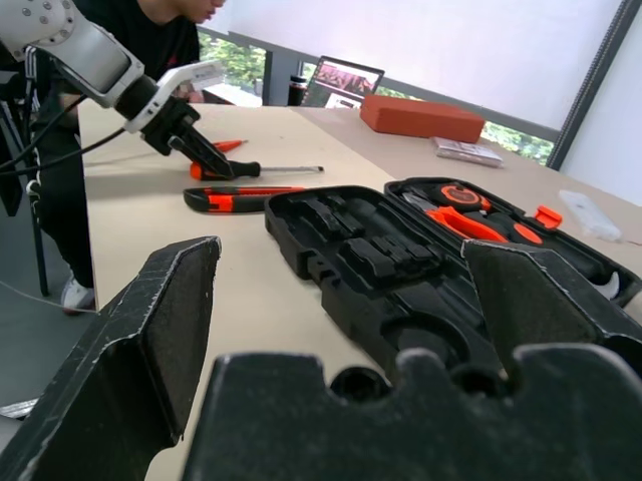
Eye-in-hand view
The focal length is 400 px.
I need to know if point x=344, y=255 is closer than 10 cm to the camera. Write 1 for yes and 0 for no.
0
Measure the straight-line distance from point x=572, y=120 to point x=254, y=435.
98.0 cm
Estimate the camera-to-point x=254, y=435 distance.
4.1 cm
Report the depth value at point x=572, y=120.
81.5 cm
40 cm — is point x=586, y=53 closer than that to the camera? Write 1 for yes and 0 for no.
0
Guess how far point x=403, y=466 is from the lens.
4.0 cm
